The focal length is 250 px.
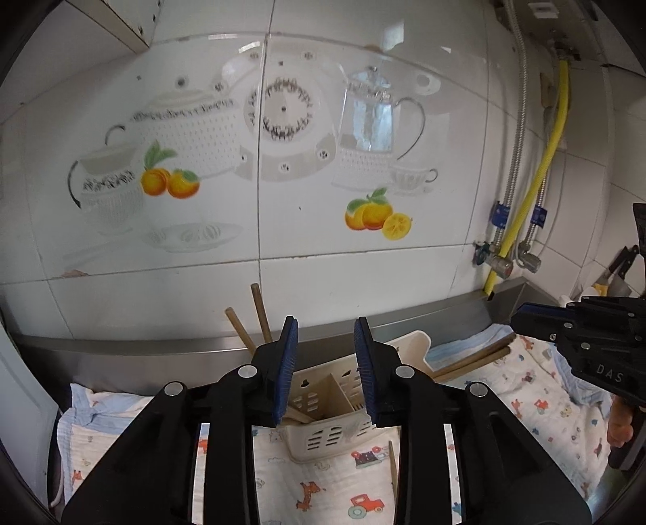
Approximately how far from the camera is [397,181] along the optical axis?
0.942 feet

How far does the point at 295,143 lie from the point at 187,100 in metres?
0.122

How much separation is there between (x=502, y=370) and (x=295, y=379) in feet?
1.432

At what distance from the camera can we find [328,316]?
0.347 metres

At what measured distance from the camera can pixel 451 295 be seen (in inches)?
16.96

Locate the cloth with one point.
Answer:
(537,408)

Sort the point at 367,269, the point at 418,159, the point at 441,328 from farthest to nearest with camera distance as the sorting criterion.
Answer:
the point at 441,328 > the point at 367,269 > the point at 418,159

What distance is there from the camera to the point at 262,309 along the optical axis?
20.2cm

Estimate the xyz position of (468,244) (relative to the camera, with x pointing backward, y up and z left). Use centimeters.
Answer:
(-38.5, 2.9, -25.1)

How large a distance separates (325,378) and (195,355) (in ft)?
0.554

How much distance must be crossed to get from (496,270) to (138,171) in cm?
52.6

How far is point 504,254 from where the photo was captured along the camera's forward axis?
0.413m

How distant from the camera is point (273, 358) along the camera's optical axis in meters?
0.088

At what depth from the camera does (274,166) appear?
23.5 centimetres

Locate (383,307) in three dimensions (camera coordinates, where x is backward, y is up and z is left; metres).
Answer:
(-0.376, -0.071, -0.089)

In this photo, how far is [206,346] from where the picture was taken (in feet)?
0.933

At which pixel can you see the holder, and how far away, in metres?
(323, 408), 0.274 metres

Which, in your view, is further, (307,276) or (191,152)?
(307,276)

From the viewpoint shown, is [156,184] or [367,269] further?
[367,269]
